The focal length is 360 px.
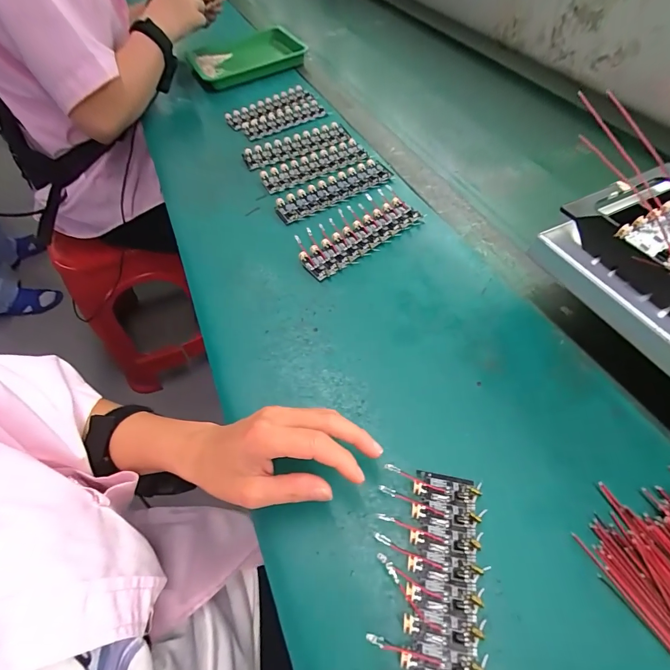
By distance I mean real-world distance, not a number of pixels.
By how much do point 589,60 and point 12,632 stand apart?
1005mm

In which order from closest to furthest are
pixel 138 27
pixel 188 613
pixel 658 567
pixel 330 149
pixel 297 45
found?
1. pixel 658 567
2. pixel 188 613
3. pixel 330 149
4. pixel 138 27
5. pixel 297 45

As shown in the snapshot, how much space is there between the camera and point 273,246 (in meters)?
0.423

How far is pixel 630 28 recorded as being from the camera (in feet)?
1.961

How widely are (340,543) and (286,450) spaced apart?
8.5 centimetres

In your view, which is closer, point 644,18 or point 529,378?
point 529,378

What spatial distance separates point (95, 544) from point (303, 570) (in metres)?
0.126

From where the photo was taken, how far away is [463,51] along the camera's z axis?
84.4cm

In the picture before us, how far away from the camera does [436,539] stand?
9.47 inches

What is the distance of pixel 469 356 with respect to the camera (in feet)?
1.054

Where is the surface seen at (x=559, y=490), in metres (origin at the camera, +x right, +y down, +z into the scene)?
(0.159, 0.110, 0.254)

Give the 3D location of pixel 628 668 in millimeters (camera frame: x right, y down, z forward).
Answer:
(168, 191, 205)

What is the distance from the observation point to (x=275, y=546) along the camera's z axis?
0.822ft

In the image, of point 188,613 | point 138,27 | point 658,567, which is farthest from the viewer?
point 138,27

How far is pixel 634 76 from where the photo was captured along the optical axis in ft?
1.950

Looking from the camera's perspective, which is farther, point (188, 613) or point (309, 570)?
point (188, 613)

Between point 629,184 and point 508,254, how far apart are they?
11.5 cm

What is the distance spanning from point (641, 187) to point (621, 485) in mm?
259

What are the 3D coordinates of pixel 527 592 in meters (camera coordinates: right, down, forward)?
(0.122, 0.163, 0.227)

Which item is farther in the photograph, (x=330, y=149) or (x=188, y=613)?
(x=330, y=149)

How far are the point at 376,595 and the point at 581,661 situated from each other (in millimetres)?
121

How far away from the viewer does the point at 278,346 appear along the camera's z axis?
346 millimetres

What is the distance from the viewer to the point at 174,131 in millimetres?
625
